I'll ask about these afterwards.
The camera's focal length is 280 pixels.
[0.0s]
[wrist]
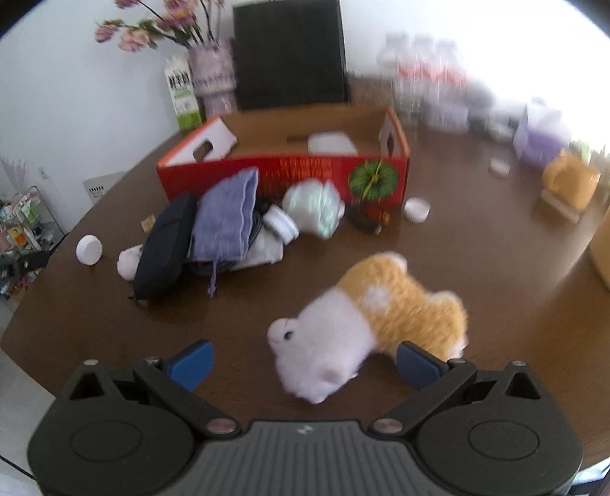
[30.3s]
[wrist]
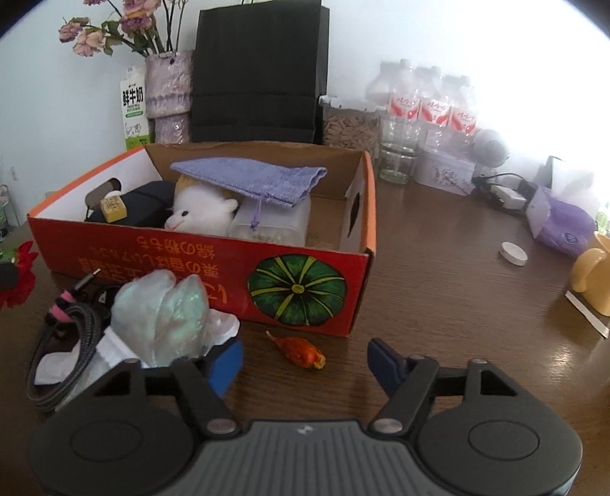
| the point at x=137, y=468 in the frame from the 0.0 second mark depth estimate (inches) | 1.4 |
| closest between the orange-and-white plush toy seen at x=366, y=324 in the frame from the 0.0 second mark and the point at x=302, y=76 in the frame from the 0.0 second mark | orange-and-white plush toy seen at x=366, y=324 in the frame from the 0.0 second mark |
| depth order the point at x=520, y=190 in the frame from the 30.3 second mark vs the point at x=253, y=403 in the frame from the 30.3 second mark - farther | point at x=520, y=190 in the frame from the 30.3 second mark |
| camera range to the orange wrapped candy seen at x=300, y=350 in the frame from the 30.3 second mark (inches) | 6.6 |
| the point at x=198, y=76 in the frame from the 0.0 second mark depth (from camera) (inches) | 21.8 |
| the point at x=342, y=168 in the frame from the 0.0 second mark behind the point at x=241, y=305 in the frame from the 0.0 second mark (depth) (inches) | 1.8 |
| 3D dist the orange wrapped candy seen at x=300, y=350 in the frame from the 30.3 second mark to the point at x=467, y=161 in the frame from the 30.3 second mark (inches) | 17.6 |
